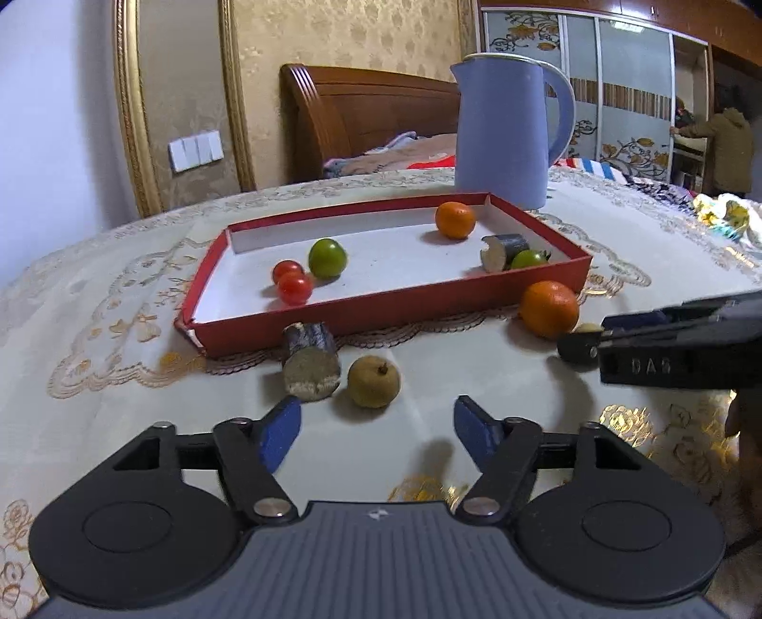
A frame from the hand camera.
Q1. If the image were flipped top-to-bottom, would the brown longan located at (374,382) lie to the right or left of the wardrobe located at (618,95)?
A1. left

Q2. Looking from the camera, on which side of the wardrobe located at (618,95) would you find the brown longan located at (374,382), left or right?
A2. left

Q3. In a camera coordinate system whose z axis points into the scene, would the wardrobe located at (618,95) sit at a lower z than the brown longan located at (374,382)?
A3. no

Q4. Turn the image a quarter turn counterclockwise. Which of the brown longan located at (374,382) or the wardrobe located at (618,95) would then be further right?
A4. the brown longan

